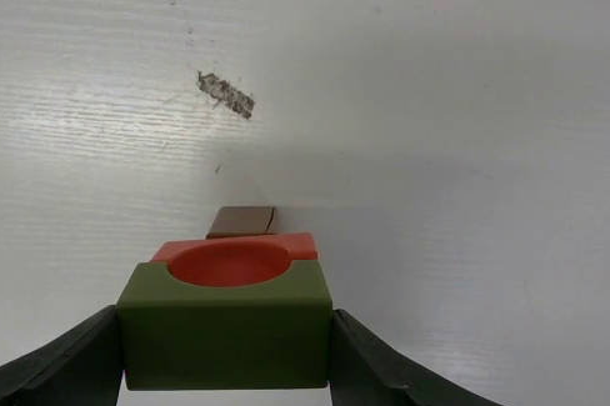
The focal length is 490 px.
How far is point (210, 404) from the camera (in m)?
0.28
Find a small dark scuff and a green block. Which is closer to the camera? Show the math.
Small dark scuff: at (213, 85), depth ≈ 23.6 cm
Green block: at (256, 335), depth ≈ 13.7 cm
Compare the depths: 13.7 < 23.6
Closer to the camera: green block
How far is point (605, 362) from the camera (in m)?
0.27
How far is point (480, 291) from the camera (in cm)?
25.8
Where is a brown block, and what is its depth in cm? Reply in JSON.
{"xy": [238, 221], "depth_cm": 23.0}
